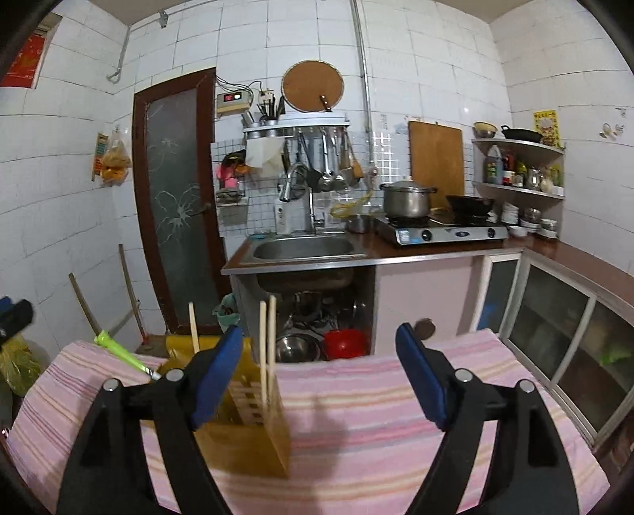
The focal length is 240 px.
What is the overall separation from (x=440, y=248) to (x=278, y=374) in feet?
2.984

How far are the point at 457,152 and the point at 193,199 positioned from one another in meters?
1.764

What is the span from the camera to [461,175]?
1.395 m

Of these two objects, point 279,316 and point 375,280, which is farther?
point 279,316

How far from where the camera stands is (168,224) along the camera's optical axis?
1.403m

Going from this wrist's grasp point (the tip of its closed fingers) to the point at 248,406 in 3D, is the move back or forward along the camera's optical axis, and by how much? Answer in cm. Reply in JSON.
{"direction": "forward", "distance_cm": 11.9}

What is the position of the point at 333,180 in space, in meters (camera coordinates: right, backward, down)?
(0.083, -1.266, -0.427)

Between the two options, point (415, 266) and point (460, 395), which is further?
point (415, 266)

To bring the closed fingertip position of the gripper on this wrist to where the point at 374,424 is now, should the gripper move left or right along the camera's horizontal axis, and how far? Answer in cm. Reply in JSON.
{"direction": "right", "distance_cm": 7.6}

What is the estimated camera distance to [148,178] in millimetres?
1283

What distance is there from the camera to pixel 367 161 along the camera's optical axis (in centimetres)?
133.3

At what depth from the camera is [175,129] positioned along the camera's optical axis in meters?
1.202

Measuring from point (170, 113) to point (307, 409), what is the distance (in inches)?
68.17

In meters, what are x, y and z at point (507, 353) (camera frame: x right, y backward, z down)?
(0.361, -0.336, 0.178)

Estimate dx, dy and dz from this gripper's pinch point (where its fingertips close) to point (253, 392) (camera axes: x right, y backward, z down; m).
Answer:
(-0.076, -0.116, 0.116)

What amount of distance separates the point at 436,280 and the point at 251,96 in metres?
1.424

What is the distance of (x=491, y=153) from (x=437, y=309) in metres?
1.143

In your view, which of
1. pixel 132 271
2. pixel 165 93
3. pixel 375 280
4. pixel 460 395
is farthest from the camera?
pixel 132 271

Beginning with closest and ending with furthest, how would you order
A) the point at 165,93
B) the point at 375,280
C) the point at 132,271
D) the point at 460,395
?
the point at 460,395 → the point at 375,280 → the point at 165,93 → the point at 132,271

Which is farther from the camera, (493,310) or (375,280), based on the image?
(493,310)

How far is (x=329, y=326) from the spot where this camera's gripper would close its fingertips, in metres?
1.326

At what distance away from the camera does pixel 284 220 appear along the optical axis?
1.370 metres

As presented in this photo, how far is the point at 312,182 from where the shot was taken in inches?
48.53

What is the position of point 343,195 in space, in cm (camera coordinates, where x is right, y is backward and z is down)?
(14.9, -137.8, -37.3)

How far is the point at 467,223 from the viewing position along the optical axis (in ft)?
3.611

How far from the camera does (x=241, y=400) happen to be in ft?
0.810
